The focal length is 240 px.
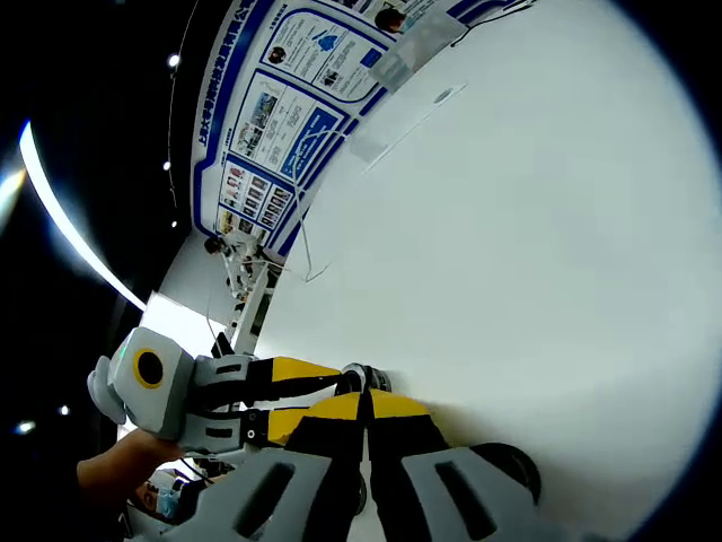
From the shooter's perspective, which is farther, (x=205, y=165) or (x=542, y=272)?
(x=205, y=165)

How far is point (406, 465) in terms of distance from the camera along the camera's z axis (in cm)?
5.4

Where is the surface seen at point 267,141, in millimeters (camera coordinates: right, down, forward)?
(-1058, -1498, 2114)

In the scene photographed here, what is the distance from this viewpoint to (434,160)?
0.701 feet

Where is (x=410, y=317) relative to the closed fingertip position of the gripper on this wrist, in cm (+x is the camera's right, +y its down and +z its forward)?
(2.5, -3.7, 2.6)

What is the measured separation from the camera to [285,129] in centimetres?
197.2

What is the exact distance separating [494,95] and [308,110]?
7.340 ft

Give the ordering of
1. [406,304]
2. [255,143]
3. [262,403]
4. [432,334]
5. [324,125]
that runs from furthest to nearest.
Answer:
[255,143] → [324,125] → [262,403] → [406,304] → [432,334]

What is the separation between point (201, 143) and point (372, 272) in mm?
3253

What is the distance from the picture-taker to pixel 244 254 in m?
2.109

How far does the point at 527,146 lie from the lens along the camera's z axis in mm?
113

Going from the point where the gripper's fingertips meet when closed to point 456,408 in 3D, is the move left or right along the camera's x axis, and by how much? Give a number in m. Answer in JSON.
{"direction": "right", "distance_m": 0.038}

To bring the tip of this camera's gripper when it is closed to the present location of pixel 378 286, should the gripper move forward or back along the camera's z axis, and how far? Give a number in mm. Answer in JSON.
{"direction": "forward", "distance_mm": 77}

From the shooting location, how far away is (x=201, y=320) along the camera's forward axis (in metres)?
3.330

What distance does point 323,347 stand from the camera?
0.799ft

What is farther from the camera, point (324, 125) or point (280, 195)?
point (280, 195)

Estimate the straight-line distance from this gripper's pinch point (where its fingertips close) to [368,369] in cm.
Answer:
1.2

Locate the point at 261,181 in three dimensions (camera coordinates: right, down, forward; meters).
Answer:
(-1.326, -1.255, 2.639)

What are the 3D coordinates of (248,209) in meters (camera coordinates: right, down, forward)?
(-1.732, -1.047, 3.128)

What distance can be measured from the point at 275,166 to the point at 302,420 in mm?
2905

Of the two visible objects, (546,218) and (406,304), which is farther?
(406,304)

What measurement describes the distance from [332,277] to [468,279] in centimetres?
21.9

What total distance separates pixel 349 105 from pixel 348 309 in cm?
217.9

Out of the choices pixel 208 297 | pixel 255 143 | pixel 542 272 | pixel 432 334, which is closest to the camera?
pixel 542 272

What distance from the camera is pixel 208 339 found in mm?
3298

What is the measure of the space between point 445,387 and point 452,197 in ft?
0.439

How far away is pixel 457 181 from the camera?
0.168m
